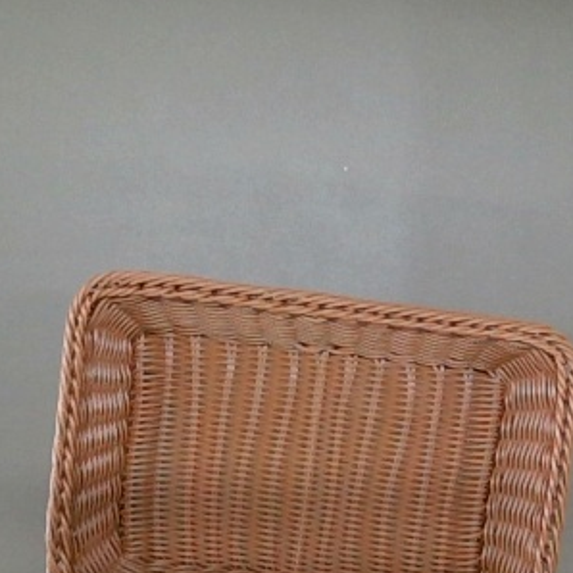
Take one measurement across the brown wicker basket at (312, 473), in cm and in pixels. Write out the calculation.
Real size ≈ 34.0 cm
Edges: (56, 443), (562, 504)
Size in the image = √((562 − 56)² + (504 − 443)²) = 510 px
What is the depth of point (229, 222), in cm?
54.9
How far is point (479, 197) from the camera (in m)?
0.548
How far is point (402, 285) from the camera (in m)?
0.553
